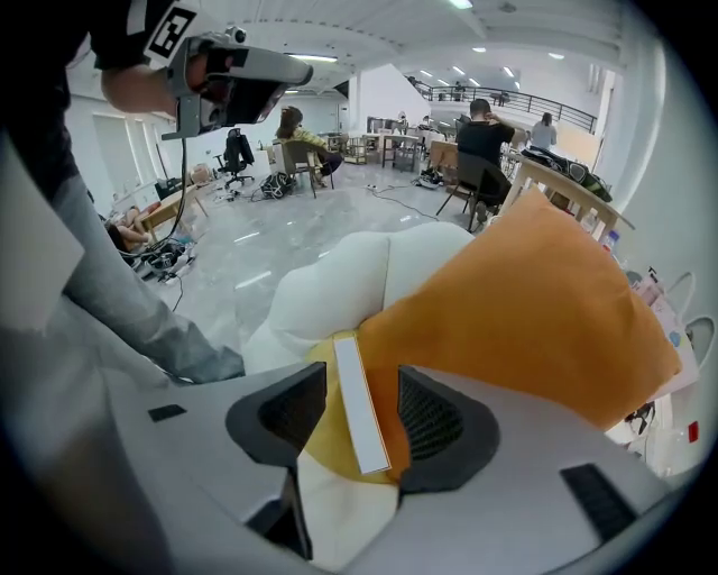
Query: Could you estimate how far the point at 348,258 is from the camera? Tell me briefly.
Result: Somewhere near 0.46 m.
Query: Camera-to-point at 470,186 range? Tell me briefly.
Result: The point at 470,186 sits about 1.24 m away.
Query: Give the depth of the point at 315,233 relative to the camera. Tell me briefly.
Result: Roughly 1.33 m from the viewpoint.
